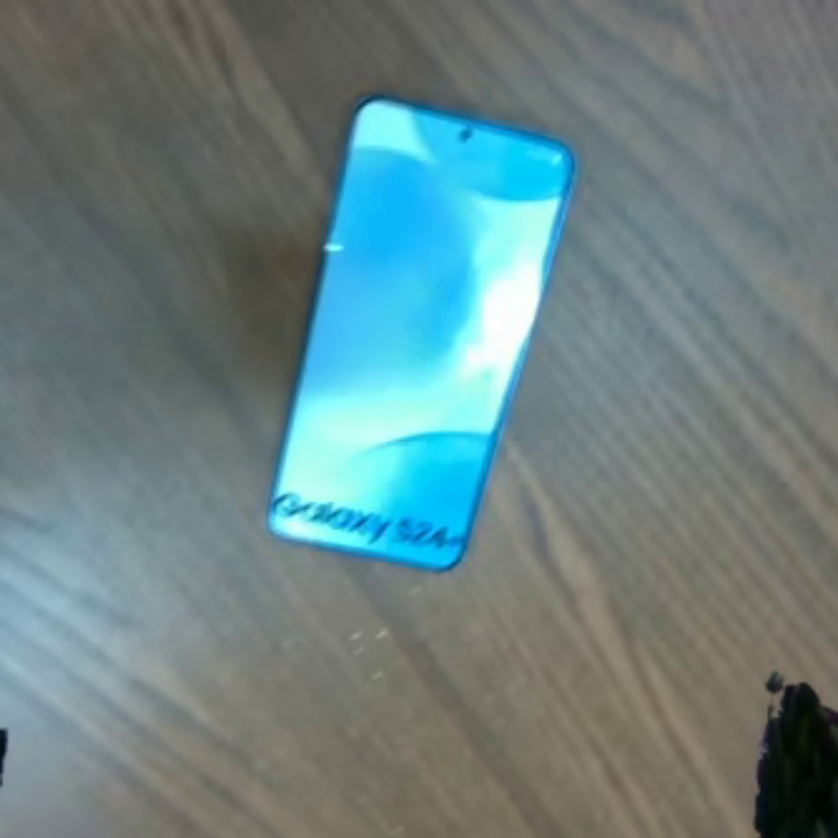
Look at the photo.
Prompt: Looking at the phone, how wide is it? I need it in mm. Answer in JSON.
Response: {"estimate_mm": 74}

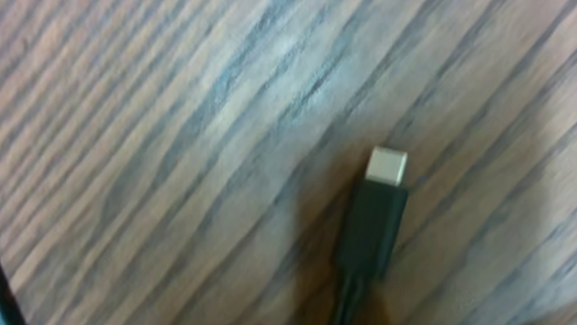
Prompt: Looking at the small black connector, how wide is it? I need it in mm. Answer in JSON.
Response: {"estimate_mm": 11}

